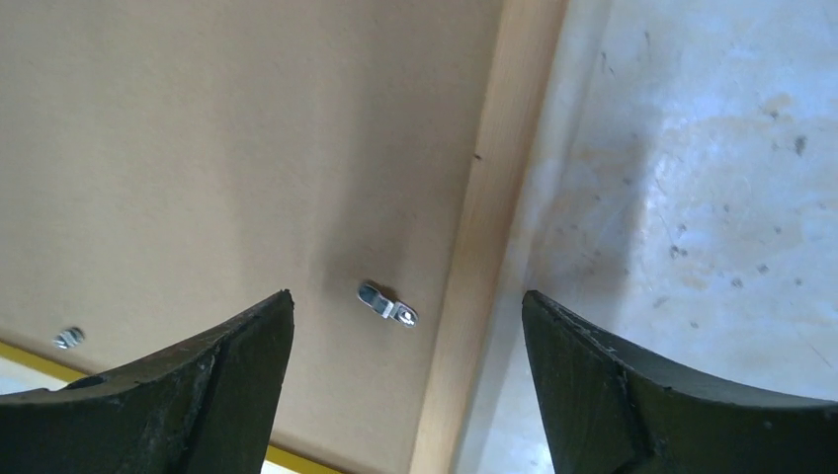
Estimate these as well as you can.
Give me the fingertip distance to the small metal clip at column 393, row 310.
1.7cm.
